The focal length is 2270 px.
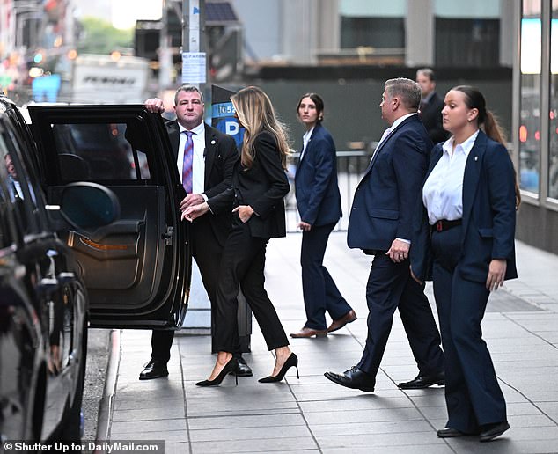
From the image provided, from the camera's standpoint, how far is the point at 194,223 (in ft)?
51.3

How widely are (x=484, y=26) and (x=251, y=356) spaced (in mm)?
61608

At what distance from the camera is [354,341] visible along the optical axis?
18.3 m

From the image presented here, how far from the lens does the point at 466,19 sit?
7706 centimetres

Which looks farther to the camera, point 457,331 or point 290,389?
point 290,389

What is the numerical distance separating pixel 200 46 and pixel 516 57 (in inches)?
501

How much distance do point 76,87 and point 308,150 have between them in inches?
2321

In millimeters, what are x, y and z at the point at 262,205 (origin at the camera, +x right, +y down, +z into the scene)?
(-106, -141, 14852)

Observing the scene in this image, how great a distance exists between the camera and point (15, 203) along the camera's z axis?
9.75 m

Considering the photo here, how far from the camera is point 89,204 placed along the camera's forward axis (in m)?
10.5

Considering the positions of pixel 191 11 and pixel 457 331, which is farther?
pixel 191 11

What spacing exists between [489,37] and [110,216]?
68.7 meters

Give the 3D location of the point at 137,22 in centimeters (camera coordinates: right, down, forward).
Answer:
(-235, -340, 3781)

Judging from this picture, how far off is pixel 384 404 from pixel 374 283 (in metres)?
0.76

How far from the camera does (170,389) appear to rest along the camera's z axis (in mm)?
15141

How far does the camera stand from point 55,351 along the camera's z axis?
31.4 ft

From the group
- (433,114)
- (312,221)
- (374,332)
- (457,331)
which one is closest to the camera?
(457,331)

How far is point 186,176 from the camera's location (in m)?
15.9

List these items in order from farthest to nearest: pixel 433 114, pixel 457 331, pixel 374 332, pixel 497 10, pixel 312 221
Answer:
pixel 497 10, pixel 433 114, pixel 312 221, pixel 374 332, pixel 457 331

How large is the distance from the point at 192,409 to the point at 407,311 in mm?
1750

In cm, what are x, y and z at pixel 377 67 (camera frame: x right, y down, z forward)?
(292, -476, 6775)

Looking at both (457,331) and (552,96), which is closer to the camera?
(457,331)

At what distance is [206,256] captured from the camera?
15625mm
